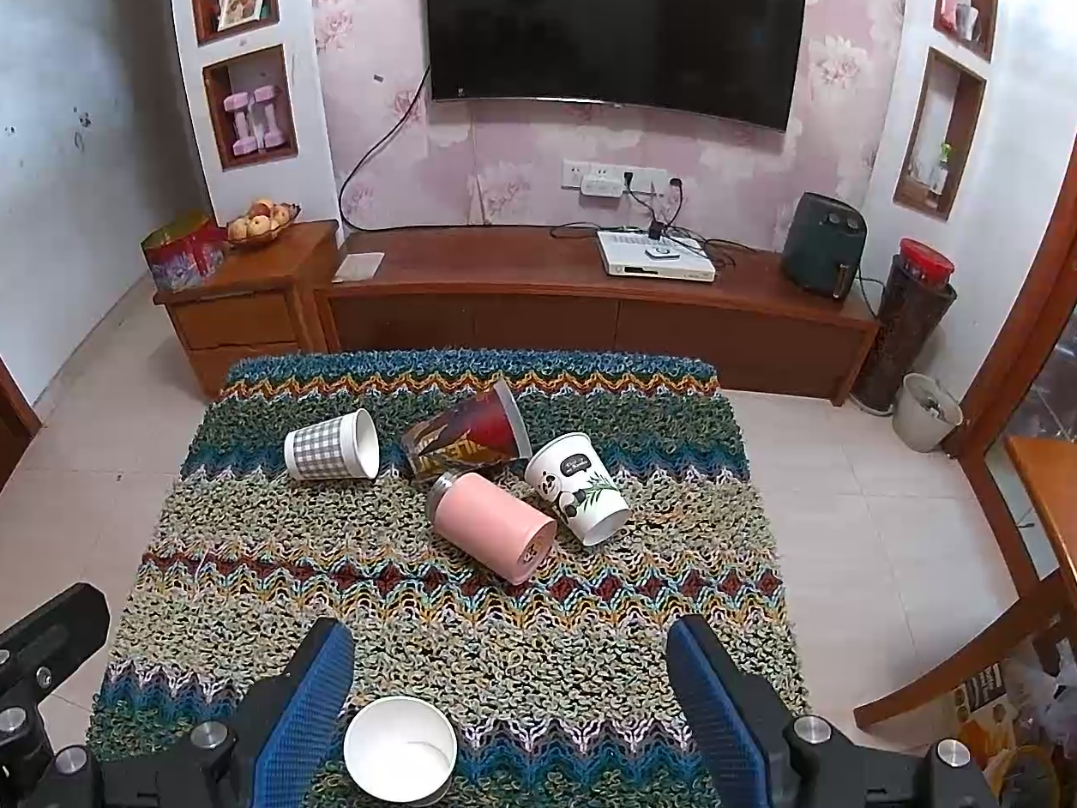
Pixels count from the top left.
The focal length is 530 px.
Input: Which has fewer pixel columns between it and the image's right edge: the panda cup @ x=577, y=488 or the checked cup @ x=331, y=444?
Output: The panda cup.
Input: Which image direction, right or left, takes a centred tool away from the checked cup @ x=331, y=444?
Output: Right.
